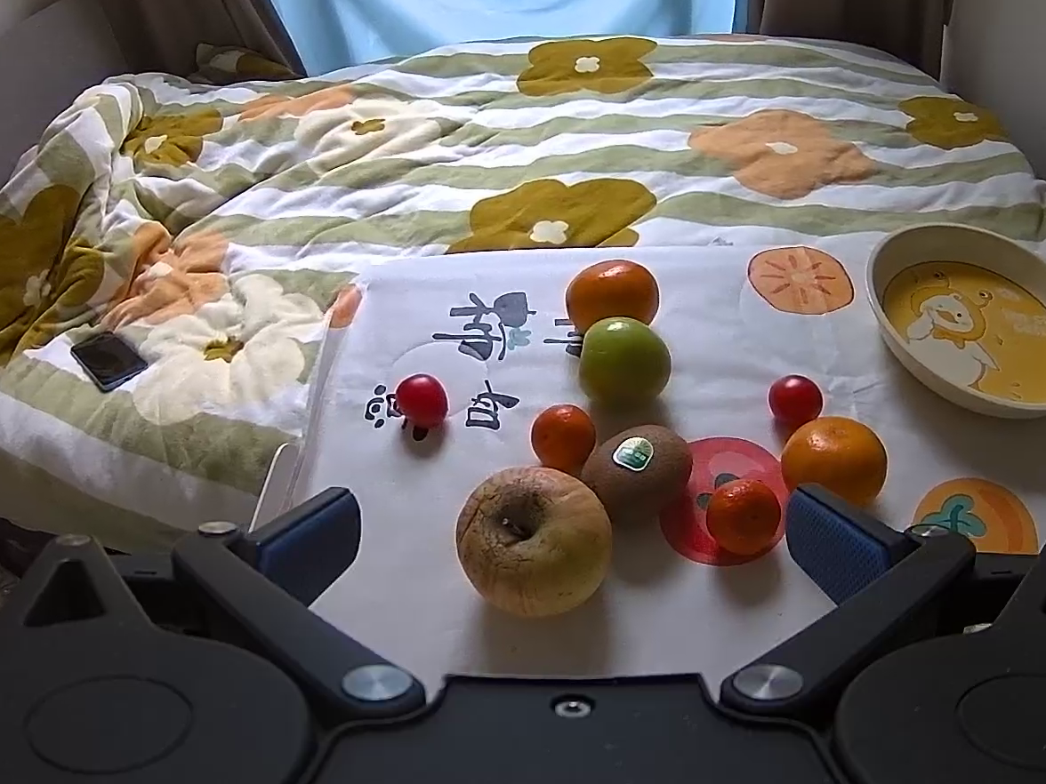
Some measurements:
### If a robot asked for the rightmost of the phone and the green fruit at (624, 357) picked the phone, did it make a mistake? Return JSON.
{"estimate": "yes"}

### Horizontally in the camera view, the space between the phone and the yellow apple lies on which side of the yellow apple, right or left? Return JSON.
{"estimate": "left"}

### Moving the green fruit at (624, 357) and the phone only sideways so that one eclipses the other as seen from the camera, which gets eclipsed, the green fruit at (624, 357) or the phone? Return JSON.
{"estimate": "the phone"}

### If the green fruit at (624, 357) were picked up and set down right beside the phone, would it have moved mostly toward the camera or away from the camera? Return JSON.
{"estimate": "away from the camera"}

